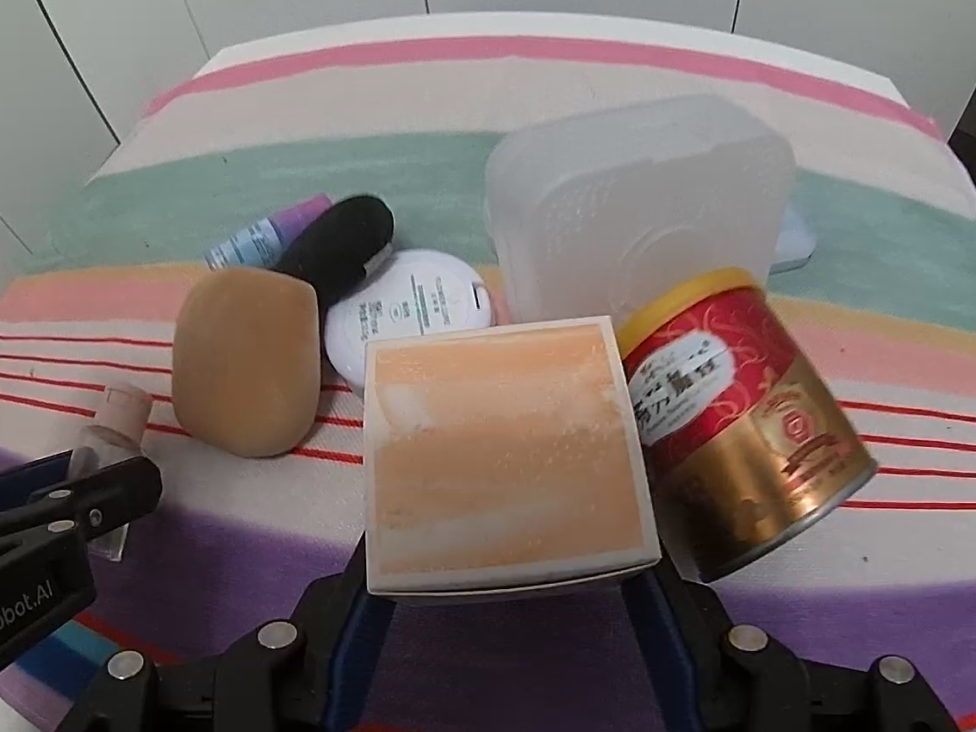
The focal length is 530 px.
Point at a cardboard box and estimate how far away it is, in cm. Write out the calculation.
Position in the image: (506, 482)
Edges: (366, 478), (640, 446)
Apparent size = sqrt((640 - 366)^2 + (478 - 446)^2) = 276 px
Physical size ≈ 5.0 cm
Depth = focal length * physical size / apparent size = 530 * 5.0 / 276 = 9.6 cm
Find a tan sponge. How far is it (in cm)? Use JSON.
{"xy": [247, 350], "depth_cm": 15.3}
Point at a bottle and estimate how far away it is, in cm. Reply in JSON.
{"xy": [108, 440], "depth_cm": 14.6}
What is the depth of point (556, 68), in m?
0.257
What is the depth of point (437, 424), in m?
0.096
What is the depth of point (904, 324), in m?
0.171
